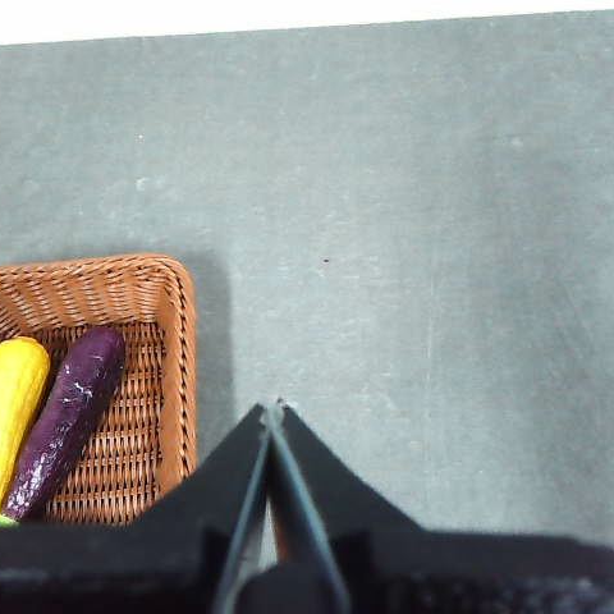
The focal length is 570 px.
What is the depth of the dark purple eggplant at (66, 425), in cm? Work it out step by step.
Real size ~ 3.5 cm
Endpoints: (41, 413), (88, 436)
Size in pixels = sqrt((88 - 41)**2 + (436 - 413)**2) = 52 px
Distance from the camera = focal length * real size / size in pixels = 570 * 3.5 / 52 = 38.4 cm
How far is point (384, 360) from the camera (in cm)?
46.0
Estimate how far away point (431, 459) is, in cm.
42.8
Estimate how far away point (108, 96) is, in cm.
57.8
